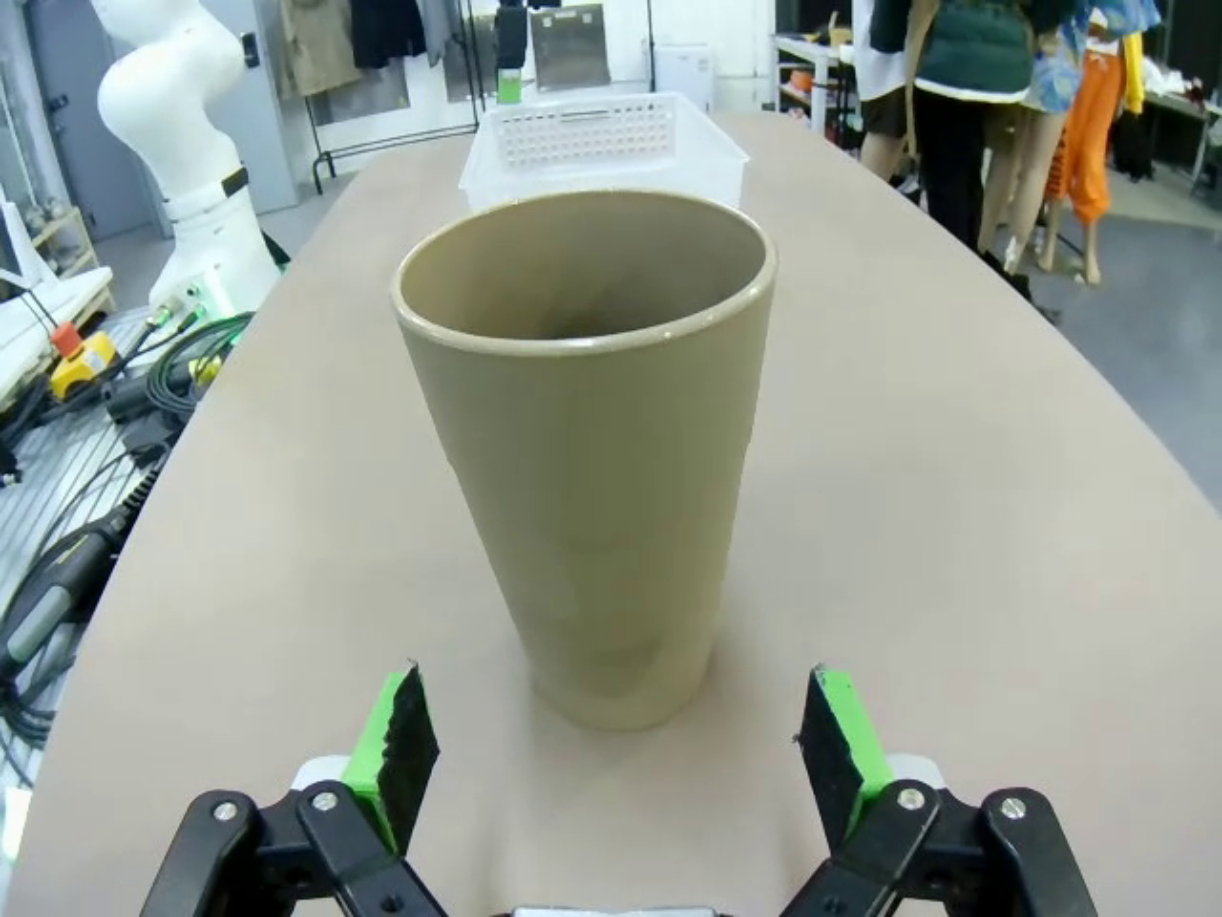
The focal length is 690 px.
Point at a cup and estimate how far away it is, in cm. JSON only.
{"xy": [579, 390], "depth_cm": 12.3}
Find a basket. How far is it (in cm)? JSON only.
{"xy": [652, 142], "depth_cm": 68.8}
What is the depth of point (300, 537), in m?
0.31
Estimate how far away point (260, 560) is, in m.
0.30
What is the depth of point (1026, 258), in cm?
236.7
